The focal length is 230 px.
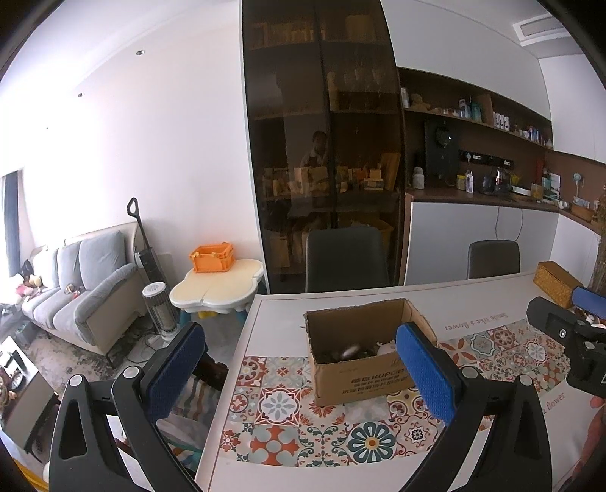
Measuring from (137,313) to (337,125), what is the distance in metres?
2.13

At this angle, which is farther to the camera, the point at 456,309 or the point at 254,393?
the point at 456,309

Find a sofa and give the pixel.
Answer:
(76, 288)

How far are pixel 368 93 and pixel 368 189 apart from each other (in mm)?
571

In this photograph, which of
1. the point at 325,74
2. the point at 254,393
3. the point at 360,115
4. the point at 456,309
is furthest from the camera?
the point at 360,115

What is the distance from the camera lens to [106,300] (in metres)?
1.24

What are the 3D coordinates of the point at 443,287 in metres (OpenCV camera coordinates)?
(0.540, 0.113, 0.759)

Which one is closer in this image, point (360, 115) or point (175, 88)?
point (360, 115)

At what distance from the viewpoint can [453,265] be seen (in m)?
1.21

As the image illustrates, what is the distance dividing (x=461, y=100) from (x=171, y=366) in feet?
6.33

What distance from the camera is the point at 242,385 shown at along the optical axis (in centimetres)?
47.3

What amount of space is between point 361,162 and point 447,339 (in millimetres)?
1165

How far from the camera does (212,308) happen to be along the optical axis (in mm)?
1271

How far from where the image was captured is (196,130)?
1407mm

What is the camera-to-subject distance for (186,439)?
33.4 centimetres

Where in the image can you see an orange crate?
(213, 258)

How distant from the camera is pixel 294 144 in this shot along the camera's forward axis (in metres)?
1.17

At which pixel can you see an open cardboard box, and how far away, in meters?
[364,375], 0.366 meters

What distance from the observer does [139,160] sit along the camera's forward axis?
1485 millimetres

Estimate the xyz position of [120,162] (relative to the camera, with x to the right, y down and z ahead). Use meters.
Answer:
(-1.602, -0.844, 1.482)
